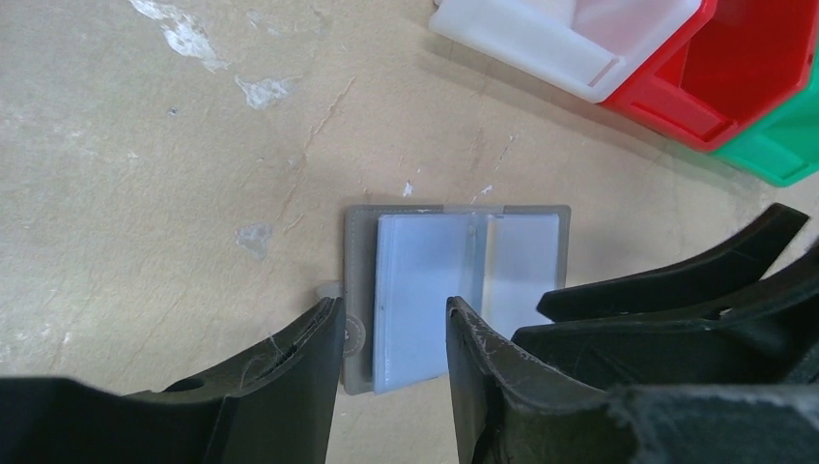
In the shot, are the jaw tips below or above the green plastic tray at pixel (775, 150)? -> below
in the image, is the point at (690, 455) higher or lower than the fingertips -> lower
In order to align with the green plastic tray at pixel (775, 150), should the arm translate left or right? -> right
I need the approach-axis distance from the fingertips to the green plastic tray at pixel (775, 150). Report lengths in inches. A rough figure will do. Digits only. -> 7
